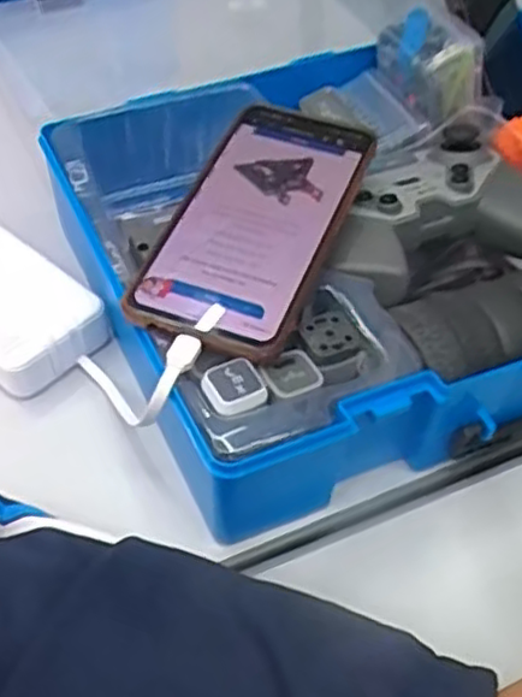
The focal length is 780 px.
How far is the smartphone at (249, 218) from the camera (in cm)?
37.5
